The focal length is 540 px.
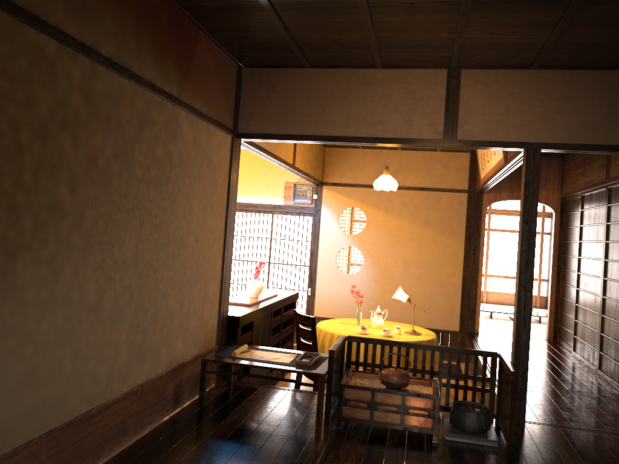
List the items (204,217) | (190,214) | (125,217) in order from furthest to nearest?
(204,217) → (190,214) → (125,217)

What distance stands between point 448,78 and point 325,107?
38.3 inches

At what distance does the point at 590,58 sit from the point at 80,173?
3.36 meters

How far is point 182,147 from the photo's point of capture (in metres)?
3.48

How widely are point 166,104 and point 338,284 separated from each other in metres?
5.33

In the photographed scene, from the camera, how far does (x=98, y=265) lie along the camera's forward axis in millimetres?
2654

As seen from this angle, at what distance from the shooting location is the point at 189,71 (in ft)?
11.5

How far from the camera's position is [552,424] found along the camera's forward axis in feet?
12.8

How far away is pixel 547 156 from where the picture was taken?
298 inches

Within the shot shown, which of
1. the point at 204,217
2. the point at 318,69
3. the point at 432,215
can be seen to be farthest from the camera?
the point at 432,215

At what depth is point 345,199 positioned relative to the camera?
8.14 metres

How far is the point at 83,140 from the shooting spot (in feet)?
8.12

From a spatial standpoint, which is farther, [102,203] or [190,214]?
[190,214]

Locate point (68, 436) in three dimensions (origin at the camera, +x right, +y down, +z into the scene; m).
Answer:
(-1.12, 1.02, 2.49)

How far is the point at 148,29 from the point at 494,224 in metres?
14.3

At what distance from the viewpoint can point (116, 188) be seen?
9.09ft

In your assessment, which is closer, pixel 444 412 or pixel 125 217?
pixel 125 217

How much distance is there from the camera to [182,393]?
3.69m

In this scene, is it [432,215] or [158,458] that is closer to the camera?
[158,458]

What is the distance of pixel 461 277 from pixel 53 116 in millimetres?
6517

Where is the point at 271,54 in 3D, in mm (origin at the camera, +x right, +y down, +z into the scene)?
(-293, -1237, 4092)

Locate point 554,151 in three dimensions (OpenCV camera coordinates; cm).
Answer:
(182, -48, 398)

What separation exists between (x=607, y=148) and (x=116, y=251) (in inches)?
133
